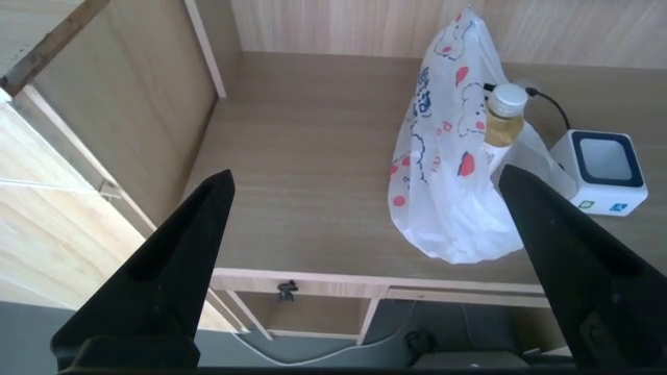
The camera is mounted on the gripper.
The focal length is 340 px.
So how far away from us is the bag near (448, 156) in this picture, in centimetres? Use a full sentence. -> In camera coordinates, the bag near (448, 156) has a depth of 42.8 centimetres.
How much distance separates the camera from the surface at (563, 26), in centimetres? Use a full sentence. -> The photo places the surface at (563, 26) at a depth of 63.9 centimetres.
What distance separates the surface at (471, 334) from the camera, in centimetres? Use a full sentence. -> From where the picture was taken, the surface at (471, 334) is about 108.4 centimetres away.
